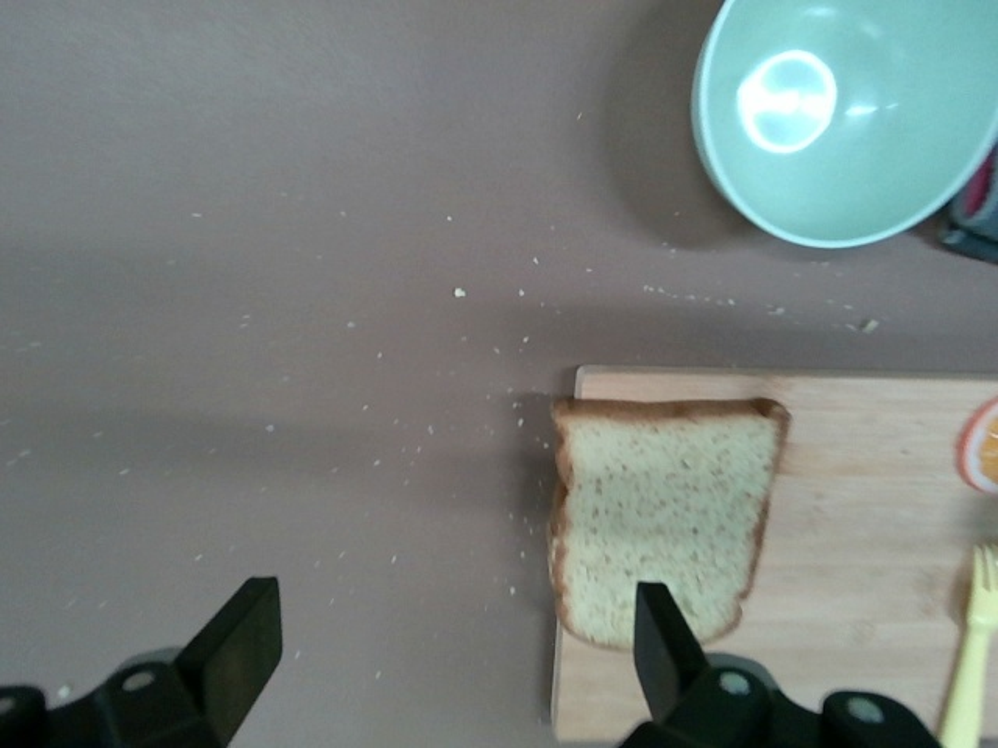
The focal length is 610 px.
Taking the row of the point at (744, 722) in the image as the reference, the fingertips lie above it.
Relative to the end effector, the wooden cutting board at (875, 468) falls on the right.
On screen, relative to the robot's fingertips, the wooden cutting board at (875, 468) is higher.
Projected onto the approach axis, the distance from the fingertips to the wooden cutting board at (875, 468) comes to 152 mm.
